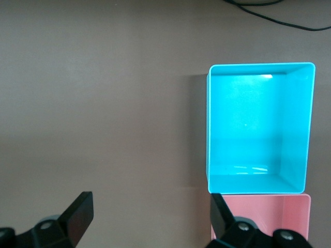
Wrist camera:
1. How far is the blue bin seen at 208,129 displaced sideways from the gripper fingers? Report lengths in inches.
4.6 inches to the right
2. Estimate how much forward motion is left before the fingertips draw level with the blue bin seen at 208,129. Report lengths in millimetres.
approximately 324 millimetres
